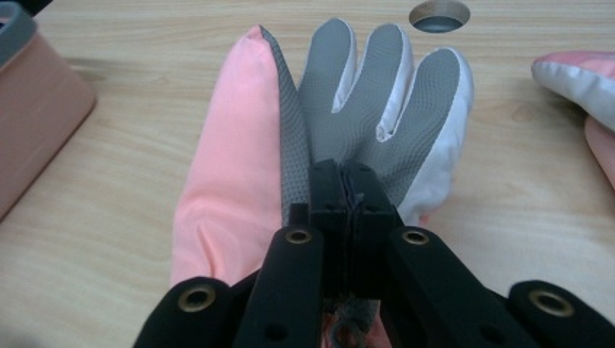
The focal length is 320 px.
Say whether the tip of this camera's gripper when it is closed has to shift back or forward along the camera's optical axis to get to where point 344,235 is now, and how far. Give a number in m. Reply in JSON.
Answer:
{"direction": "back", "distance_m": 0.032}

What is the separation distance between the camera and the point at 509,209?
0.571 feet

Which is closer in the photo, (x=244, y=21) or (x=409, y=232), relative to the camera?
(x=409, y=232)

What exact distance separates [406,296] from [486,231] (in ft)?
0.442

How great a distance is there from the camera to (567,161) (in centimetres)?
18.1

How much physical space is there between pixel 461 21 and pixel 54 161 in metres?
0.375

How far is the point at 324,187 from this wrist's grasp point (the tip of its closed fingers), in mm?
24

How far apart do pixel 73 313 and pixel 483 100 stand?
0.301 metres

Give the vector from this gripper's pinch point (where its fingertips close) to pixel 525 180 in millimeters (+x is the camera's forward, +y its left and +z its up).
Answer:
(68, -117, 3)

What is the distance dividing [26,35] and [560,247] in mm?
379

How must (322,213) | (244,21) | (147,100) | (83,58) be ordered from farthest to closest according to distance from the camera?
(83,58) → (244,21) → (147,100) → (322,213)

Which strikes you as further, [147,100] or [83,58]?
[83,58]

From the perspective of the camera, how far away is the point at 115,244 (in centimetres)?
21.5

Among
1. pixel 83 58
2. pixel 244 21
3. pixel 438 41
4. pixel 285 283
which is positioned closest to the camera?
pixel 285 283

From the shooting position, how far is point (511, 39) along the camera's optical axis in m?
0.241

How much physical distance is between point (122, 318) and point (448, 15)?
0.340 metres

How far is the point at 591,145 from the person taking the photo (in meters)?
0.174

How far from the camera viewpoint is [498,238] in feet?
0.548

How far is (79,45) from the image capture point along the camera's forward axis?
379 millimetres

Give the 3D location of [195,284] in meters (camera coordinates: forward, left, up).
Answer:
(0.060, 0.021, -0.021)

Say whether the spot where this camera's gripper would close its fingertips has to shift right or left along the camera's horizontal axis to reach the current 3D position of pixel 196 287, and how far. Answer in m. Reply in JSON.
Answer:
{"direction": "left", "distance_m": 0.030}

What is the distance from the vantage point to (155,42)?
34.7 centimetres

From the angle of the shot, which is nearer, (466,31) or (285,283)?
(285,283)

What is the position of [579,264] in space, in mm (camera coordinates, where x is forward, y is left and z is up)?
(153, -133, -45)

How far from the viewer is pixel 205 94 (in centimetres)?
28.1

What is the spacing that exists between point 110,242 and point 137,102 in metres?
0.143

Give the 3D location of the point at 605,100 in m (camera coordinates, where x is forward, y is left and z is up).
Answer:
(0.150, -0.142, 0.035)
